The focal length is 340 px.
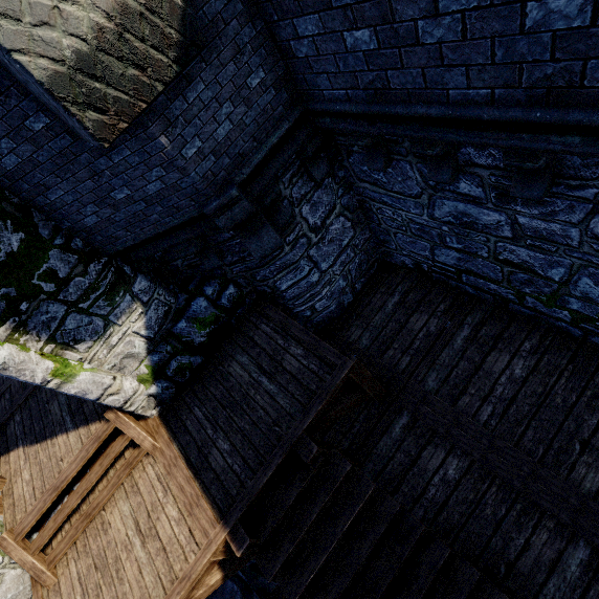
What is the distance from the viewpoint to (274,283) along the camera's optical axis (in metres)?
6.29

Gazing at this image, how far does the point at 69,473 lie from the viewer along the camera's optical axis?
5.51 meters

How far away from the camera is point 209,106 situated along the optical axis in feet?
11.5

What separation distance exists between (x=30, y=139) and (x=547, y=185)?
525cm

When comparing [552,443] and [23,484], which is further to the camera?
[23,484]

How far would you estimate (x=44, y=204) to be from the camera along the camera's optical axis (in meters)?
3.95

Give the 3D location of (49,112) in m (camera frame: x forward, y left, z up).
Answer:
(3.05, 2.36, 1.76)

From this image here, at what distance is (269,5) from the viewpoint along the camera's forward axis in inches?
129

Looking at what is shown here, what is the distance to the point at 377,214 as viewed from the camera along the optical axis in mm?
6405

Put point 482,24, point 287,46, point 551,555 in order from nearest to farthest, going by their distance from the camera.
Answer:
point 482,24 < point 287,46 < point 551,555

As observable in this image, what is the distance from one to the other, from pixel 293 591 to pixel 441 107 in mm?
5773

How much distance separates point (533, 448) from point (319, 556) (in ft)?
11.4

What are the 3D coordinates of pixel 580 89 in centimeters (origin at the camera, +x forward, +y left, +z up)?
(226, -186, 140)

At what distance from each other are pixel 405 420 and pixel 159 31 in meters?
6.31

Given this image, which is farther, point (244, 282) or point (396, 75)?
point (244, 282)

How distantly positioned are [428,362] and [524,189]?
366 cm

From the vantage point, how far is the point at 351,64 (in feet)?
10.7

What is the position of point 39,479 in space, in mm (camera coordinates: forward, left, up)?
(5831, 4608, -3167)

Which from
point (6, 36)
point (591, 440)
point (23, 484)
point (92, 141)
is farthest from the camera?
point (23, 484)

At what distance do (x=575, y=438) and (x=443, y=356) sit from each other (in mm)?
2092

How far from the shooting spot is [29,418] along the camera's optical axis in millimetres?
6857

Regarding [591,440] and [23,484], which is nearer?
[591,440]

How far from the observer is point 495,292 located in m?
6.04
